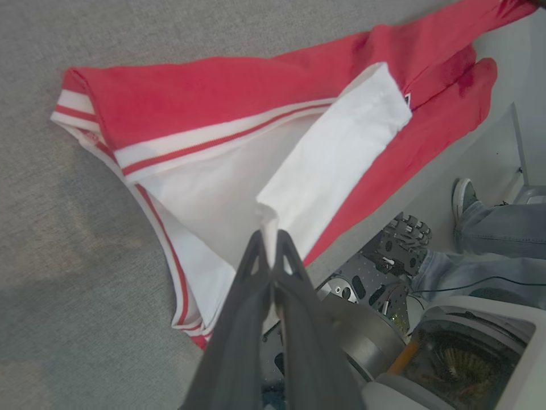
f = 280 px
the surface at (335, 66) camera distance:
23.8 centimetres
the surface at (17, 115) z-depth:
14.0 centimetres
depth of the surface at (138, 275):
17.9 centimetres
